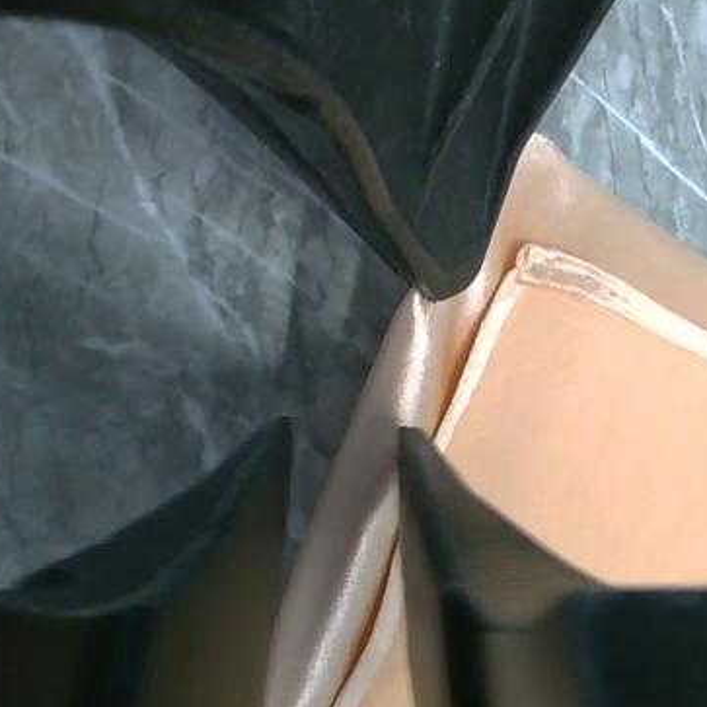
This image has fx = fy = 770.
(1) how far r the fingers from the shiny peach-orange satin napkin at column 676, row 423
Answer in inches. Return JSON.
Solution: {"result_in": 4.7}
